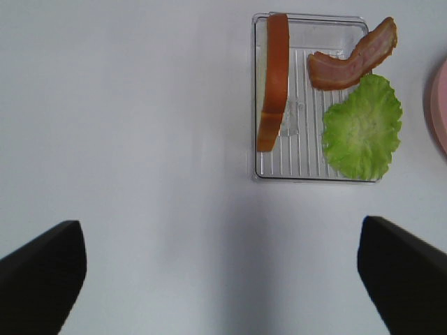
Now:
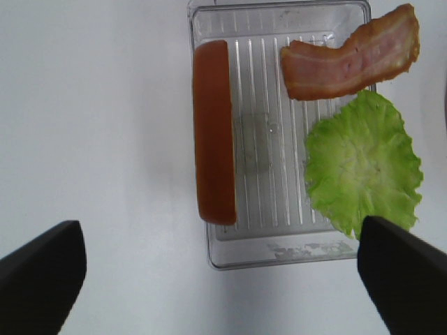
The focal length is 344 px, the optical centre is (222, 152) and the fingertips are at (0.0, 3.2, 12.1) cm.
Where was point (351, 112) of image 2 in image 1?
[356, 95]
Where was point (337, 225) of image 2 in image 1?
[345, 174]
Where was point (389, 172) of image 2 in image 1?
[381, 120]
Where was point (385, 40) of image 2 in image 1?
[377, 42]
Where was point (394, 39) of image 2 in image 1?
[382, 39]
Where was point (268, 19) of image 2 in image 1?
[300, 34]
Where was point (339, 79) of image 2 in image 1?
[348, 77]
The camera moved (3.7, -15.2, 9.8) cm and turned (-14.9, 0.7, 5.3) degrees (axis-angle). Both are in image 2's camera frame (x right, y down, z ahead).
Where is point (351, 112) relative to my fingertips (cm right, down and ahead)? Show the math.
Match in image 1: (356, 95)
Lens distortion: small
Without the rotation = (356, 95) rotated by (14.9, -0.7, -5.3) degrees = (352, -16)
Disparity in y = -16 - 112 = -128 px
Pixels from centre = -16 - 152 = -168 px
Depth = (focal length × move down - pixels from centre × move ahead) / disparity = (344 × (-15.2) - (-168) × 9.8) / (-128) = (-5228.8 - (-1646.4)) / (-128) = -3582.4 / (-128) = 28.0 cm
Right of the camera = (x - centre x) × depth / focal length = (351 - 222) × 28.0 / 344 = 10.5 cm
Down from the camera = (y - centre y) × depth / focal length = (112 - 152) × 28.0 / 344 = -3.3 cm
Offset = (right, down, depth) - fingertips = (10.5, -3.3, 28.0) - (0.0, 3.2, 12.1) = (10.5, -6.5, 15.9) cm
Would closing now pinch that exact spot? no
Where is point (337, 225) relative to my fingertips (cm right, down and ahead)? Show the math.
Match in image 1: (345, 174)
Lens distortion: small
Without the rotation = (345, 174) rotated by (14.9, -0.7, -5.3) degrees = (340, 72)
Disparity in y = 72 - 225 = -153 px
Pixels from centre = 72 - 152 = -80 px
Depth = (focal length × move down - pixels from centre × move ahead) / disparity = (344 × (-15.2) - (-80) × 9.8) / (-153) = (-5228.8 - (-784)) / (-153) = -4444.8 / (-153) = 29.1 cm
Right of the camera = (x - centre x) × depth / focal length = (337 - 222) × 29.1 / 344 = 9.7 cm
Down from the camera = (y - centre y) × depth / focal length = (225 - 152) × 29.1 / 344 = 6.2 cm
Offset = (right, down, depth) - fingertips = (9.7, 6.2, 29.1) - (0.0, 3.2, 12.1) = (9.7, 3.0, 17.0) cm
Would closing now pinch that exact spot? no
